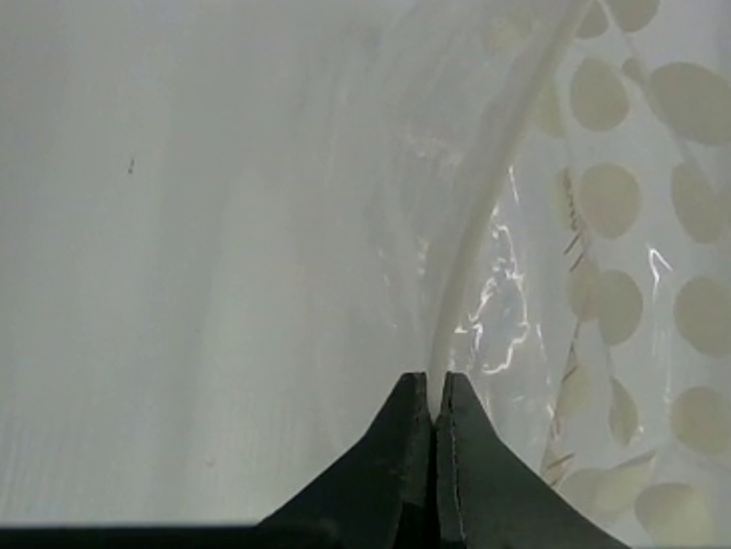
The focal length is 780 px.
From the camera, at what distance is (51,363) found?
0.929 ft

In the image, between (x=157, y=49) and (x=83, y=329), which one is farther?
(x=157, y=49)

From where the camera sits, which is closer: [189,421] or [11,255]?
[11,255]

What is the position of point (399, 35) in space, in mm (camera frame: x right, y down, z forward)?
(17, -115, 378)

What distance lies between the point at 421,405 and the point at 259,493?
8.11 inches

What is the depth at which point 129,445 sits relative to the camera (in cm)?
29.1

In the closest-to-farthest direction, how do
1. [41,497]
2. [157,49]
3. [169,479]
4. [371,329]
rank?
1. [41,497]
2. [169,479]
3. [157,49]
4. [371,329]

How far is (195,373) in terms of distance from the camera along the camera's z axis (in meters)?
0.307

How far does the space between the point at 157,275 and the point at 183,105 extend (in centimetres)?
7.0

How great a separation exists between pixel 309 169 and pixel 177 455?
0.428 feet

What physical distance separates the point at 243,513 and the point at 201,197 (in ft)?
0.412

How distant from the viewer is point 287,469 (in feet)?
1.044

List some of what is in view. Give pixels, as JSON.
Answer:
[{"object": "bag", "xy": [679, 213]}]

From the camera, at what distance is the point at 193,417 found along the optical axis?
304mm

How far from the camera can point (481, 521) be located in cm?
7.8

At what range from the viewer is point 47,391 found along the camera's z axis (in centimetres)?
28.1

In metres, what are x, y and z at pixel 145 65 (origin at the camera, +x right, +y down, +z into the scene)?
(-0.086, -0.082, 0.315)

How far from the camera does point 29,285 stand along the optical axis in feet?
0.931
